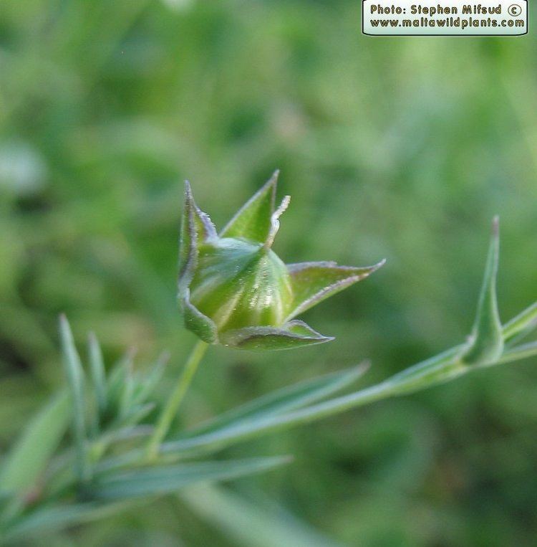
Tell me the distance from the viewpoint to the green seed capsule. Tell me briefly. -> 5.6 centimetres from the camera.
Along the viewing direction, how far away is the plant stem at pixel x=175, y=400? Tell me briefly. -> Roughly 6.3 centimetres.
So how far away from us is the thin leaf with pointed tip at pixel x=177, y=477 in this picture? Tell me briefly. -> 6.7 centimetres or so.
